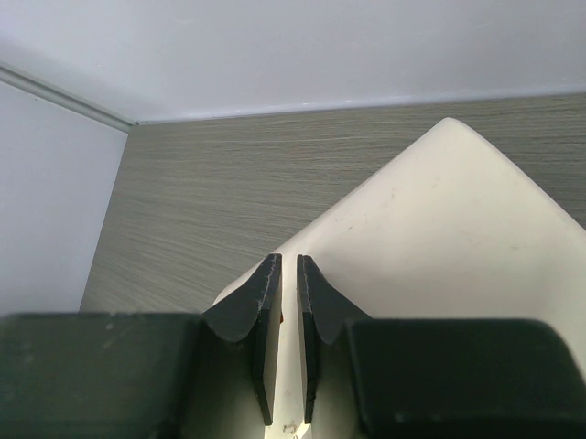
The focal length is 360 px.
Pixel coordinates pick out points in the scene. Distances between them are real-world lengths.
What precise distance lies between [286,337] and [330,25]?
0.283 metres

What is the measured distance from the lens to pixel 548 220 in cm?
15.8

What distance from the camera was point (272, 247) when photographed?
18.94 inches

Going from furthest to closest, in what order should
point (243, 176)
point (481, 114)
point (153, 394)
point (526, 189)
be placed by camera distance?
point (243, 176) > point (481, 114) > point (526, 189) > point (153, 394)

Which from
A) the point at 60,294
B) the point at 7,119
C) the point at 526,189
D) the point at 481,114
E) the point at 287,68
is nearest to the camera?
the point at 526,189

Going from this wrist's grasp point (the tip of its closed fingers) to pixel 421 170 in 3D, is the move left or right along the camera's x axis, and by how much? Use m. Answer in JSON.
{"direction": "right", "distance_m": 0.064}

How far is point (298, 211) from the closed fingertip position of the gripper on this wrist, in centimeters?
31.8

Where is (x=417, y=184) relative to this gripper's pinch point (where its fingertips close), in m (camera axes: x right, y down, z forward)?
(0.061, -0.034, 0.020)

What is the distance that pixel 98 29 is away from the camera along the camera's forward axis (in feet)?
1.413

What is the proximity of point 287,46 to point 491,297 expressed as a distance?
0.318m

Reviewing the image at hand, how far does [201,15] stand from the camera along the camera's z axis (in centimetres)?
35.0

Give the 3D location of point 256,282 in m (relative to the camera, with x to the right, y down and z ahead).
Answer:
(-0.012, 0.020, 0.114)

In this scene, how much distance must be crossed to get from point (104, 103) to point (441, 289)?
2.548ft

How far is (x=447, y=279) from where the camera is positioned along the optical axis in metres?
0.155

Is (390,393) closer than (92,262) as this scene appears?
Yes

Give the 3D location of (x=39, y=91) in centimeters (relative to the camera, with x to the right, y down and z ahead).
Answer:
(-49.3, -24.8, 68.7)

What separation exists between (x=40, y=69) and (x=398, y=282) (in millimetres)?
733

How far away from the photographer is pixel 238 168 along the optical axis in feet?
1.817

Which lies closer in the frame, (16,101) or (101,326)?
(101,326)

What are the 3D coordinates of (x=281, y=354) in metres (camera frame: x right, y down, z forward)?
(-0.005, 0.055, 0.145)

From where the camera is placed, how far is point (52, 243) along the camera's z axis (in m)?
0.744

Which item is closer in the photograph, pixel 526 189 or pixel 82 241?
pixel 526 189

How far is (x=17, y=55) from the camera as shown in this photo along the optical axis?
58.4cm

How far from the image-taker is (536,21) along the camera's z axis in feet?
0.848

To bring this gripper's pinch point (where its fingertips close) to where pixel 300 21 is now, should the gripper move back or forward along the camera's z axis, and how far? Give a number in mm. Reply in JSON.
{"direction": "forward", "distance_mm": 175}

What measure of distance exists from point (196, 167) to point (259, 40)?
0.300 m
